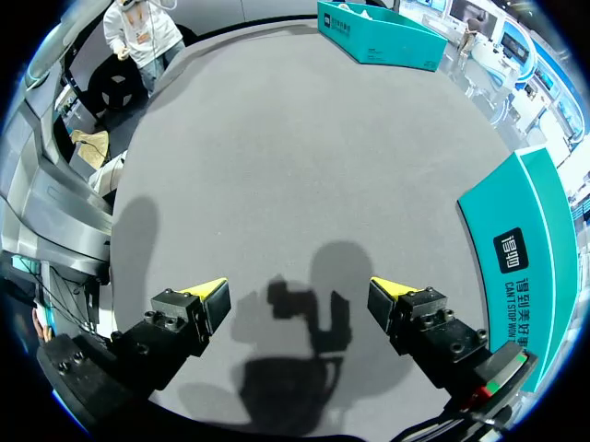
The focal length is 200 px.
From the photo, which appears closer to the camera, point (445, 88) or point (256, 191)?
point (256, 191)

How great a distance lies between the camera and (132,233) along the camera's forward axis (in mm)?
242

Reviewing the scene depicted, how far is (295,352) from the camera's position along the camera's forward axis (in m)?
0.18

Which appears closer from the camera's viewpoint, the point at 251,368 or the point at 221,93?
the point at 251,368

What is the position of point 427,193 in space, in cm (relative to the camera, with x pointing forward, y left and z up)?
(24.5, -19.1, 2.7)

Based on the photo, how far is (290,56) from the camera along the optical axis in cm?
40.8

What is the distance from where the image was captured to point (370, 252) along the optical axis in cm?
22.1

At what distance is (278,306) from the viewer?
0.20m

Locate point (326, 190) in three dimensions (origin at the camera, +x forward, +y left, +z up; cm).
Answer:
(25.4, -3.6, 2.9)

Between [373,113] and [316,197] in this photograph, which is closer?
[316,197]

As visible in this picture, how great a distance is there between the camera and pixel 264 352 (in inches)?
7.20

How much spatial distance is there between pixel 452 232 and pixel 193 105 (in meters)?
0.55

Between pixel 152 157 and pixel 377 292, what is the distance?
16.52 inches

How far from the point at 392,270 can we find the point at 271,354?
0.18m

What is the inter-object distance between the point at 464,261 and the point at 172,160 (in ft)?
1.66

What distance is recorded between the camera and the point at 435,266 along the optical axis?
8.17 inches

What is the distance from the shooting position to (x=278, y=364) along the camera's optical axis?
0.18 metres
